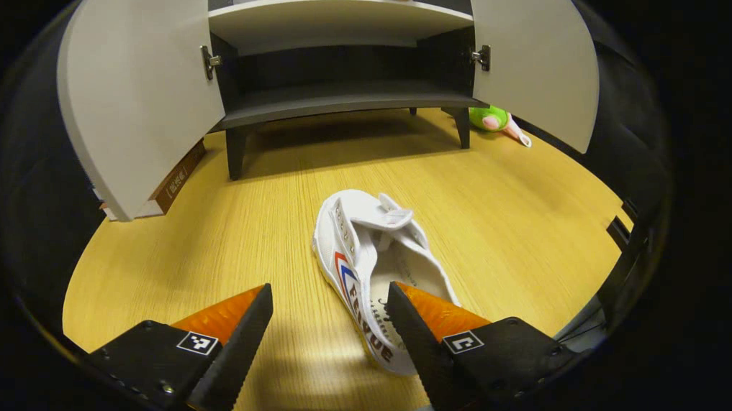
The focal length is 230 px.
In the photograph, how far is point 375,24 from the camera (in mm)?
289

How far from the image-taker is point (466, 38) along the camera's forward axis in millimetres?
286

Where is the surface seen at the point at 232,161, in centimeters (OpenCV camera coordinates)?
(-20.3, -7.6, 30.4)

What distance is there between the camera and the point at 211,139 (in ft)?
1.535

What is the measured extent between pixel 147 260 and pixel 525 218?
49.9 cm

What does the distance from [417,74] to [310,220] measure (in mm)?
493

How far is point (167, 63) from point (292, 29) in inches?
10.62

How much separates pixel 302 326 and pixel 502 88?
0.445 metres

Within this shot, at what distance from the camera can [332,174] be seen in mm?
335

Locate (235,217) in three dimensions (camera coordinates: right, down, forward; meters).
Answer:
(-0.163, 0.019, 0.257)

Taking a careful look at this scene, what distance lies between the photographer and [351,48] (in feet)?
1.316

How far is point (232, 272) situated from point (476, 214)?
0.954 feet

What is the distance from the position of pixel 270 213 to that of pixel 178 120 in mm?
166

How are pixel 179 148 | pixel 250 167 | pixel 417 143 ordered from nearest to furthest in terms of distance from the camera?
1. pixel 179 148
2. pixel 250 167
3. pixel 417 143

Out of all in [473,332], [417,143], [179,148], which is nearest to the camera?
[473,332]

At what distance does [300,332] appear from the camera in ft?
0.513

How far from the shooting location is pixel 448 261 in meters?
0.217

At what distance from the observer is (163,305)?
0.471 feet

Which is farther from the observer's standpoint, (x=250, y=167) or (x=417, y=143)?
(x=417, y=143)

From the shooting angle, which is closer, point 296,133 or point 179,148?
point 179,148

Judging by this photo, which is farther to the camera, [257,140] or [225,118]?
[257,140]

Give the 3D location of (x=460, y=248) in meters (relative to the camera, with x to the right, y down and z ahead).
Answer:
(0.102, 0.053, 0.229)

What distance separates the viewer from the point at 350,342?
15.3 centimetres
